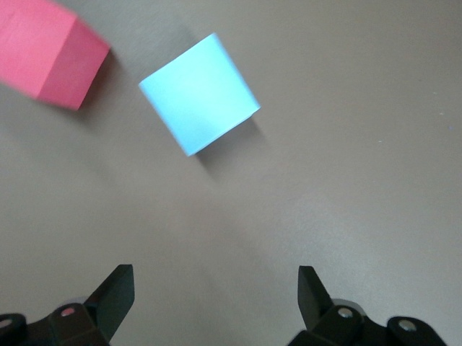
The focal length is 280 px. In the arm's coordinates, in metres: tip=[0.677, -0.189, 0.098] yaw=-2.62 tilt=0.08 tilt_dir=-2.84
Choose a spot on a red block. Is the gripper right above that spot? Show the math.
Red block: at (47, 60)
Where the gripper would land: (214, 230)
Error right in the picture ≈ -0.108 m
Error up in the picture ≈ 0.138 m
Picture right, in the arm's axes = (cos(yaw), sin(yaw)) = (cos(-2.62), sin(-2.62)) = (-0.867, -0.498)
Picture up, in the arm's axes = (-sin(yaw), cos(yaw)) = (0.498, -0.867)
Move = error right × picture right + error up × picture up = -0.108 × (-0.867, -0.498) + 0.138 × (0.498, -0.867) = (0.162, -0.066) m
Target = tip + move = (0.677, -0.189) + (0.162, -0.066) = (0.839, -0.255) m
Distance to move = √(0.162² + (-0.066)²) = 0.175 m
Lined up (within 0.02 m)? 0.175 ≥ 0.02, so no
